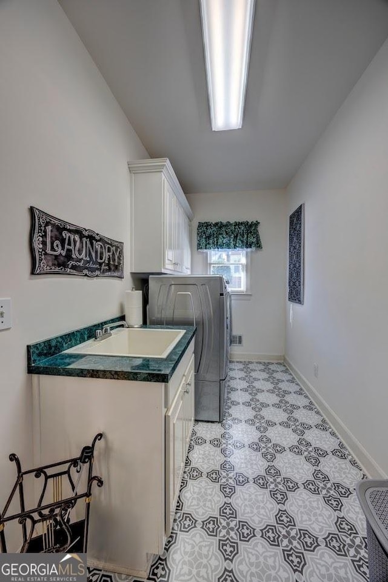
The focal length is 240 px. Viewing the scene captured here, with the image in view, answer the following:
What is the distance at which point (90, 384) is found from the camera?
1012 millimetres

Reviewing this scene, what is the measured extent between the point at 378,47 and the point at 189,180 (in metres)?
2.25

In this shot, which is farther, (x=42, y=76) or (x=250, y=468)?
(x=250, y=468)

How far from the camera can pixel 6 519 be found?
0.71 meters

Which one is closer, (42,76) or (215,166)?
(42,76)

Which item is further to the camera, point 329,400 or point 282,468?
point 329,400

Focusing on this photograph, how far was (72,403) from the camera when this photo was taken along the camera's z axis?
1.03 meters

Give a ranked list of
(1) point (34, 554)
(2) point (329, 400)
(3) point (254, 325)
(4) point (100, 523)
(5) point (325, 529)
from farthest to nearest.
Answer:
1. (3) point (254, 325)
2. (2) point (329, 400)
3. (5) point (325, 529)
4. (4) point (100, 523)
5. (1) point (34, 554)

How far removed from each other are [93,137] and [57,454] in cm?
182

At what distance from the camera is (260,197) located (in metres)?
3.69

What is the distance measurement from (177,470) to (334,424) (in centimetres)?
149

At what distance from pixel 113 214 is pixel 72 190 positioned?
52 cm

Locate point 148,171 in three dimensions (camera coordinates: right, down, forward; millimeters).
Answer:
(-413, -1094, 2170)

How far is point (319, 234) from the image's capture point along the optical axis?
240 centimetres

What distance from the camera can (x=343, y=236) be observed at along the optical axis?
193cm

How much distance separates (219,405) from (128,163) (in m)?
2.31

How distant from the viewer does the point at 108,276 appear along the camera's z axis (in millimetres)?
1808

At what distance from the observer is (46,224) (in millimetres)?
1147

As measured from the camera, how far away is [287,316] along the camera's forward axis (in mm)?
3523

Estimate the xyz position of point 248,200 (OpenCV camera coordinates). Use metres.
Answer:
(0.85, -1.41, 3.72)

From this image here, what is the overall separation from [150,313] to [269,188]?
2757 mm

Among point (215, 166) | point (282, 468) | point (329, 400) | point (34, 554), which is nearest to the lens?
point (34, 554)

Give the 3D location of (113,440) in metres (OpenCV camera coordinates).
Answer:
(-0.34, 0.63, 1.00)
